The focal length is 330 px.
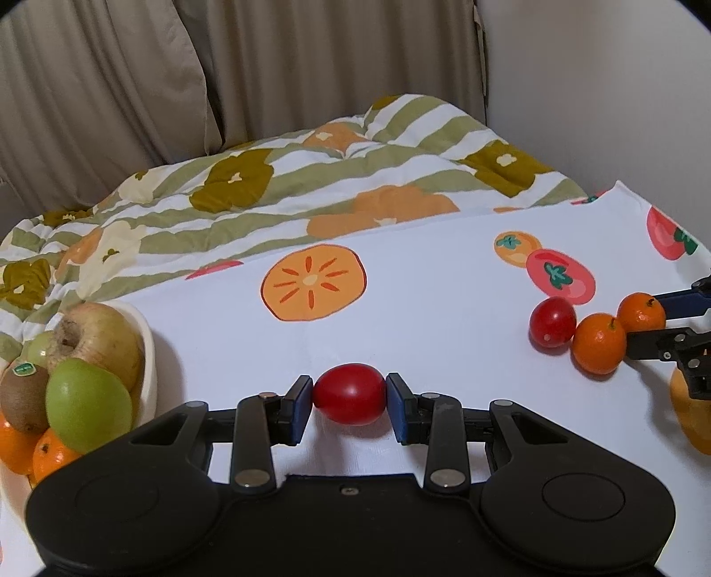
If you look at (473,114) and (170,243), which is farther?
(473,114)

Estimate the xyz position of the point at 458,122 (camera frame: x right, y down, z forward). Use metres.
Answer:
(0.309, -0.529, 0.800)

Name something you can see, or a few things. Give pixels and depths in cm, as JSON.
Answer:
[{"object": "cream bowl", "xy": [149, 351], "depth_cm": 18.1}, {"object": "red tomato", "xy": [349, 394], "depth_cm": 13.8}]

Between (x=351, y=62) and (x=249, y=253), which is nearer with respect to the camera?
(x=249, y=253)

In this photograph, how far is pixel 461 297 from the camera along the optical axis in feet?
0.721

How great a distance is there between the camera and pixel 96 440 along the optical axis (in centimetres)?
11.9

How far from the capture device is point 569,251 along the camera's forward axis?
0.235 meters

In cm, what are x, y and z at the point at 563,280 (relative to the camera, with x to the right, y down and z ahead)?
(16.3, -2.1, 21.5)

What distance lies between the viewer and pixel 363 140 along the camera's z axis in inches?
36.49

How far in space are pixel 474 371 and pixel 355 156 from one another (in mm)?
683

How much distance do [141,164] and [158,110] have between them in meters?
0.247

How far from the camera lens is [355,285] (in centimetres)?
24.2

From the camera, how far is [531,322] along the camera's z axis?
18.2 cm

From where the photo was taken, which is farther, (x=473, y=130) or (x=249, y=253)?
(x=473, y=130)

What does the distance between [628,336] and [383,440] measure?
0.168m

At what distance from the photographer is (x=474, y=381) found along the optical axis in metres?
0.176

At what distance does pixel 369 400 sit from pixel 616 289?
0.220m

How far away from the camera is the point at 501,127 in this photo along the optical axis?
1.055 meters
